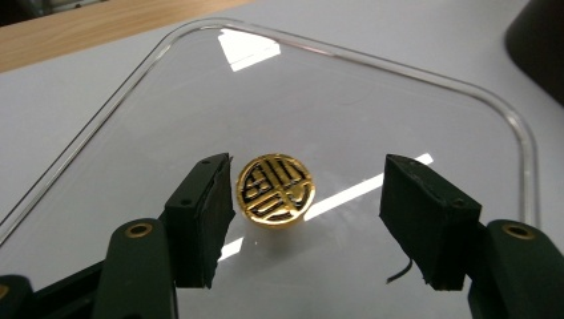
The small gold knob located at (276, 190) vs the spot at (260, 130): is the first one nearer the camera?
A: No
B: Yes
B
The spot at (210, 23) vs the spot at (341, 105): is the first one nearer the camera?
A: No
B: Yes
A
The spot at (262, 47) vs the spot at (353, 293): is the first one nearer the camera?
A: Yes
B: No
B
How far from the camera would you say the spot at (347, 266) is?
A: 250 millimetres
B: 79 millimetres
C: 141 millimetres
C
i need the depth for the spot at (351, 186)
A: 84 millimetres
B: 160 millimetres
B
For the log: distance between the small gold knob located at (276, 190) and the spot at (210, 23)?
A: 23 millimetres
B: 167 millimetres
C: 45 millimetres
D: 86 millimetres
B
